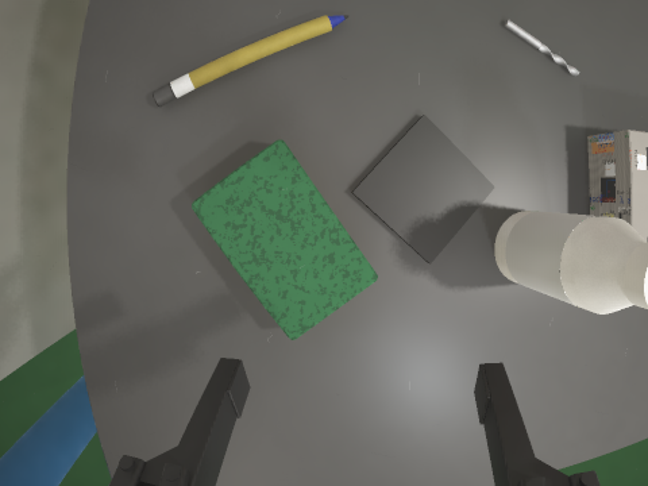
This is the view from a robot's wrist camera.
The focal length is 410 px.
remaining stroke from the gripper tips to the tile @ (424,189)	14 cm.
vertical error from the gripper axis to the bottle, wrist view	Up 1 cm.
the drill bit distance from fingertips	25 cm.
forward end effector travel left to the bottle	6 cm.
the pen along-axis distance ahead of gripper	14 cm.
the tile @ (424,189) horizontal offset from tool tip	Right 3 cm.
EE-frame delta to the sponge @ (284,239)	Left 4 cm / up 0 cm / forward 9 cm.
